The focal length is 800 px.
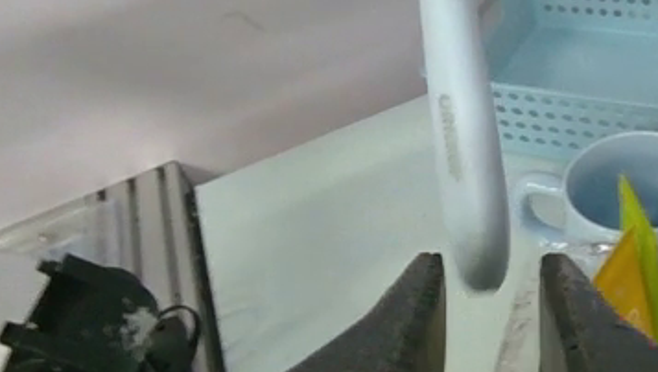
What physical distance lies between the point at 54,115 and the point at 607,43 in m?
0.514

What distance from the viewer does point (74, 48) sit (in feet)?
2.421

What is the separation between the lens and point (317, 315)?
0.614 metres

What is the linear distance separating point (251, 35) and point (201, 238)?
19.2 cm

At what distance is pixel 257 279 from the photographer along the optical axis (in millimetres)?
667

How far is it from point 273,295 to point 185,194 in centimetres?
18.4

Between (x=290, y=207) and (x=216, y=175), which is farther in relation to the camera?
(x=216, y=175)

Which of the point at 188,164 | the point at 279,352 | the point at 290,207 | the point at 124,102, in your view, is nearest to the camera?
the point at 279,352

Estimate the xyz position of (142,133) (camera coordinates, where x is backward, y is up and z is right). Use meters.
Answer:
(-0.799, 0.050, -0.170)

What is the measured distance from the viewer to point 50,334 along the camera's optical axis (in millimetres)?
473

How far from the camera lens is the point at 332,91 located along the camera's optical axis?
814 mm

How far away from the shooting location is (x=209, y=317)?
2.134 ft

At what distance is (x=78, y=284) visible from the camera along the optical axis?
0.498 metres

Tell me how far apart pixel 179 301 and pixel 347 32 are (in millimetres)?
296

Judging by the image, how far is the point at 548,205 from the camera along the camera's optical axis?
0.604 meters

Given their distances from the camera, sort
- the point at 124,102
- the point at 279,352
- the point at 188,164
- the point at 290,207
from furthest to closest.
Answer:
the point at 188,164, the point at 124,102, the point at 290,207, the point at 279,352

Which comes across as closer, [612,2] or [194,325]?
[194,325]

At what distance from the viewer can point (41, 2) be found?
0.710 metres

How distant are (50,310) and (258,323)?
18.2cm

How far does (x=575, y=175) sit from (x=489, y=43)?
285 millimetres

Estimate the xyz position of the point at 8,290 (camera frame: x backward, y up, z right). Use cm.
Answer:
(-47.8, -5.7, -17.1)

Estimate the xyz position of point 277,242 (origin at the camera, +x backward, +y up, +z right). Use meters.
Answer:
(-0.692, -0.047, -0.040)

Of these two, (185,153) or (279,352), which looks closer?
(279,352)
